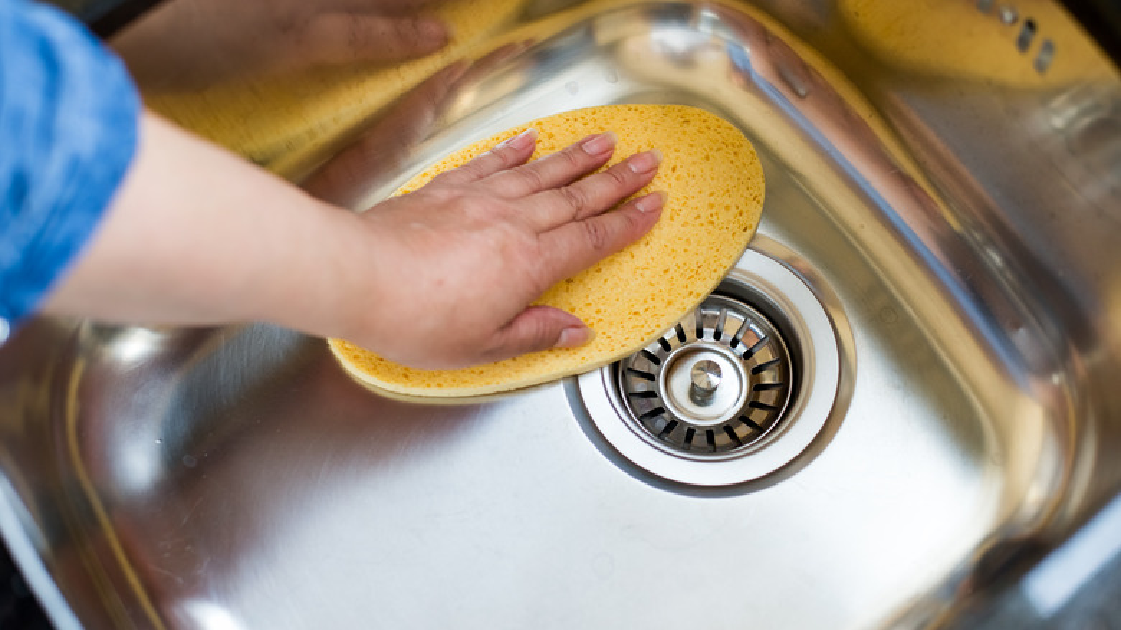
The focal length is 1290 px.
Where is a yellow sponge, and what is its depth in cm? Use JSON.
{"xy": [627, 274], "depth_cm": 51.6}
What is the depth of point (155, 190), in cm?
34.7
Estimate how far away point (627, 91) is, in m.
0.56
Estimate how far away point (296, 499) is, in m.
0.49
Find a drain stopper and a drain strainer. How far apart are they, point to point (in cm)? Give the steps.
Drain stopper: pixel (709, 380), depth ≈ 51.3 cm
Drain strainer: pixel (727, 380), depth ≈ 52.1 cm
Offset in the image plane ≈ 0.8 cm
Depth offset = 52.1 - 51.3 = 0.8 cm
Total distance = √(offset in the image plane² + depth offset²) = √(0.8² + 0.8²) = 1.1 cm
